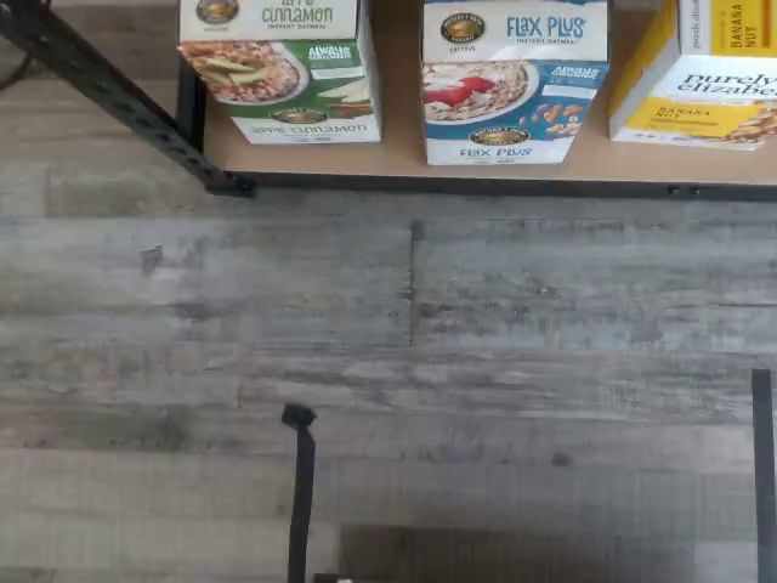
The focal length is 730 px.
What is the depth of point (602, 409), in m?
0.742
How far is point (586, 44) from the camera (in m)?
0.487
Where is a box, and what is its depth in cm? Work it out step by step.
Position in the image: (514, 79)
Edges: (423, 82), (601, 82)
Apparent span = 601 - 423 = 178 px
Physical span ≈ 12.3 cm
Depth = focal length × physical span / apparent span = 730 × 12.3 / 178 = 50.4 cm
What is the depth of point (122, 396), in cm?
78.2
